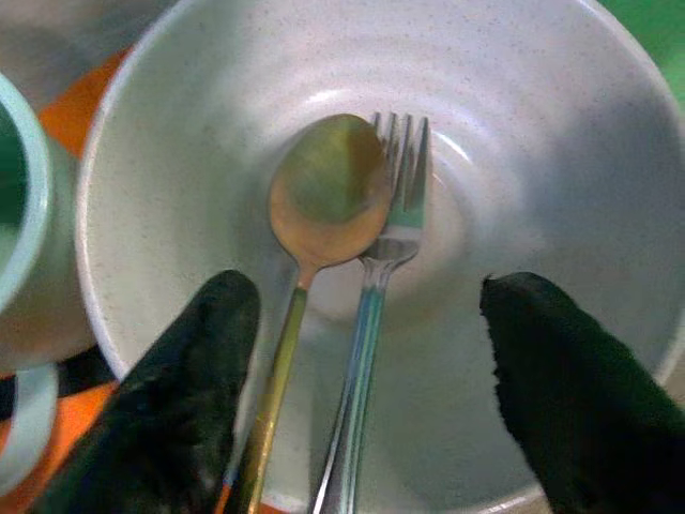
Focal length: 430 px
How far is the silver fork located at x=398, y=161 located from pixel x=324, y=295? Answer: 5.3 cm
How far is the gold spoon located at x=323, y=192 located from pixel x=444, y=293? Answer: 5.5 cm
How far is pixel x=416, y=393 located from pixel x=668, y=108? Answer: 10.1 cm
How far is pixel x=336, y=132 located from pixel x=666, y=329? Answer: 10.4 cm
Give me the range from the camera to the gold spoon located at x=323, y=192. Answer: 13.3 cm
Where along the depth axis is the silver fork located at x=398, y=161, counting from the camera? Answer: 15.1 cm
